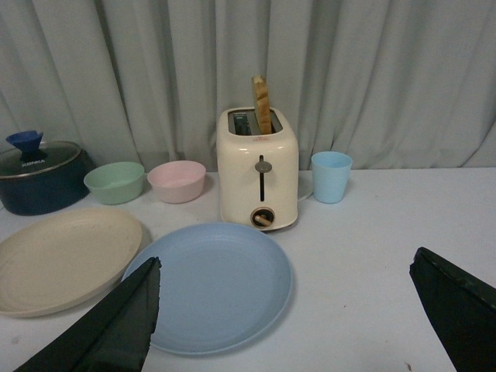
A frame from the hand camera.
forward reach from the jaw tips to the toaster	32.9 cm.
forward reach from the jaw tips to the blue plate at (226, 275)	24.3 cm.
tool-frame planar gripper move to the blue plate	4.0 cm to the left, then 25.5 cm down.
